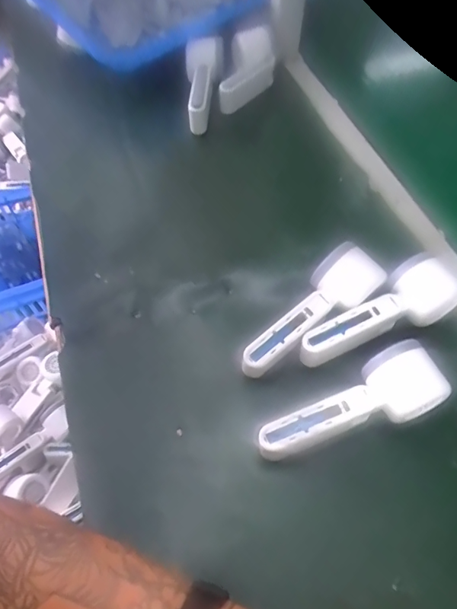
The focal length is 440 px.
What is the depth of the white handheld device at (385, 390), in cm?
37.3
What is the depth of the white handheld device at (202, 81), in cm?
63.5
